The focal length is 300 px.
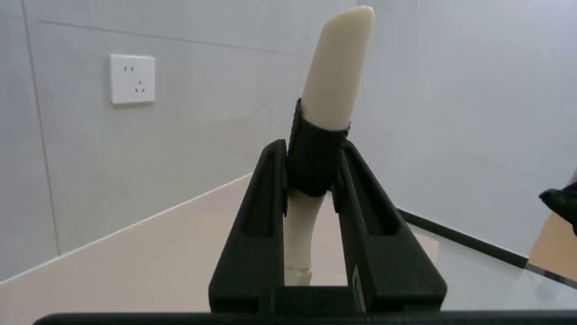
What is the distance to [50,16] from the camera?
0.419m

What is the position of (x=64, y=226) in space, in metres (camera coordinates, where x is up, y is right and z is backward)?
(-0.105, -0.403, -0.529)

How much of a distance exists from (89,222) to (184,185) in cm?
24.3

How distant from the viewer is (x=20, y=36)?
398mm

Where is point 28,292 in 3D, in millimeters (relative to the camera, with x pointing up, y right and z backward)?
(-194, -403, -457)

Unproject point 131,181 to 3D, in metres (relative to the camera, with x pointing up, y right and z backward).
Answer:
(-0.028, -0.332, -0.625)

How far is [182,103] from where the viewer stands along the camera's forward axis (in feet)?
2.250

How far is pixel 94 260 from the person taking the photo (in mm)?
541

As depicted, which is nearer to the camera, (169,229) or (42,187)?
(42,187)

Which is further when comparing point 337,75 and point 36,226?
point 36,226

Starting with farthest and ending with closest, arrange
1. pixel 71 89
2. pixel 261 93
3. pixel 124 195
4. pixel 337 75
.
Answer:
pixel 261 93
pixel 124 195
pixel 71 89
pixel 337 75

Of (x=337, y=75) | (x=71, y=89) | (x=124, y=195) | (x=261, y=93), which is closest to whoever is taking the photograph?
(x=337, y=75)

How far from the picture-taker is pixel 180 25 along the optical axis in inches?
24.18

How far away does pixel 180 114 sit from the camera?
2.263 feet

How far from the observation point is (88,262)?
0.535 meters

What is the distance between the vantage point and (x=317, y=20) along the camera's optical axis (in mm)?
1140

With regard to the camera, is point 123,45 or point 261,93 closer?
point 123,45

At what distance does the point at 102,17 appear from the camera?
0.478 m

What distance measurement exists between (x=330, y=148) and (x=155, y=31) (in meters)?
0.602

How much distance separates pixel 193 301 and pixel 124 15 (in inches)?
19.92

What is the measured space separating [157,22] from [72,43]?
164mm

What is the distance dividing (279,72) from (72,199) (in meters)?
0.732

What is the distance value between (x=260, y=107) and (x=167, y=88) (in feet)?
1.291
